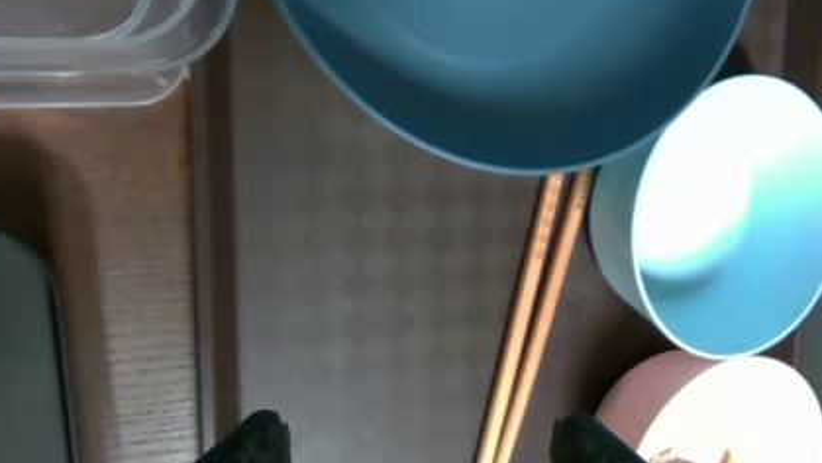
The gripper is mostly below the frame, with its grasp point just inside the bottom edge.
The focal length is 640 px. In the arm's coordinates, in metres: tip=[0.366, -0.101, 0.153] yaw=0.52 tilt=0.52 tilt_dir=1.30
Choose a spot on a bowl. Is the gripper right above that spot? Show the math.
Bowl: pixel (720, 418)
Going straight down, the gripper lands at: (258, 269)
Error right in the image: about 0.224 m
Error up in the image: about -0.086 m
Image right, in the arm's axes = (cos(yaw), sin(yaw)) = (cos(0.52), sin(0.52)) = (0.868, 0.497)
Image up, in the arm's axes = (-sin(yaw), cos(yaw)) = (-0.497, 0.868)
Move = error right * image right + error up * image up = 0.224 * (0.868, 0.497) + (-0.086) * (-0.497, 0.868) = (0.237, 0.037) m
Goal = tip + move = (0.366, -0.101) + (0.237, 0.037) = (0.603, -0.064) m
Distance to move = sqrt(0.237^2 + 0.037^2) = 0.240 m
Lined up (within 0.02 m)? 0.240 >= 0.02, so no
